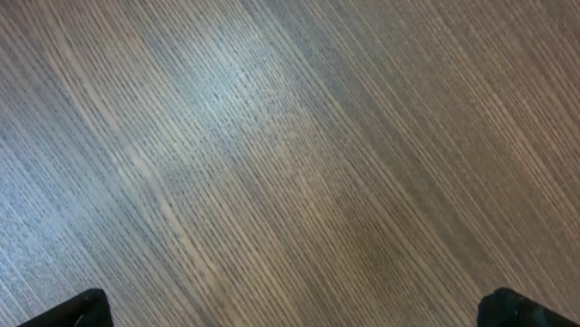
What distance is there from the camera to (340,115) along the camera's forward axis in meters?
0.206

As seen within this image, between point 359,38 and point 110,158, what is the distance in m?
0.145

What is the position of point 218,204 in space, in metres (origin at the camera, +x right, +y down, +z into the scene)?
(-0.037, 0.021, 0.204)

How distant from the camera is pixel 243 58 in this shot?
207mm

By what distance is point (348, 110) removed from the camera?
8.13 inches

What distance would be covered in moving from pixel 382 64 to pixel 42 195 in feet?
0.625

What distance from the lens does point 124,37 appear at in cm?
20.6

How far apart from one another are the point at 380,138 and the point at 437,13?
0.075 meters

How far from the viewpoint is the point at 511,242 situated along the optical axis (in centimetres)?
20.6

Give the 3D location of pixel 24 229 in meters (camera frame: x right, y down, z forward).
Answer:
(-0.137, 0.034, 0.202)

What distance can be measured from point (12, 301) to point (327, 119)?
0.617 feet

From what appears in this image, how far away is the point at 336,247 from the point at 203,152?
86 millimetres

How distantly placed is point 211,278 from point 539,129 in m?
0.195

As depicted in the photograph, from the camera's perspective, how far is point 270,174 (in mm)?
205

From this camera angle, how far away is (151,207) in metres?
0.203

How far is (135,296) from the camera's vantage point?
0.662ft

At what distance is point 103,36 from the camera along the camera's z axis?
206 mm

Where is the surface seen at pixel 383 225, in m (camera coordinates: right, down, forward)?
(0.050, 0.033, 0.205)
